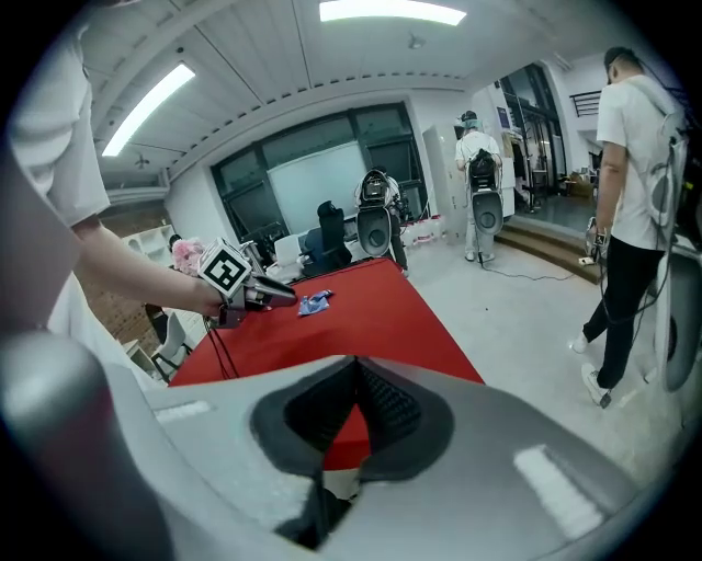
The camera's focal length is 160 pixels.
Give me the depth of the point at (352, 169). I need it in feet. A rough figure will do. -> 8 ft
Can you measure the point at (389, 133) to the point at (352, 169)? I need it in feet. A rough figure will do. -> 3 ft
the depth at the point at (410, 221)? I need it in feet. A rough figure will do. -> 9 ft
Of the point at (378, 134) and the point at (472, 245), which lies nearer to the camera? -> the point at (472, 245)
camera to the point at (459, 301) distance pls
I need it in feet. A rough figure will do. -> 4 ft
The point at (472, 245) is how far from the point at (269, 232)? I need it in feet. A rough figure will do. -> 10 ft
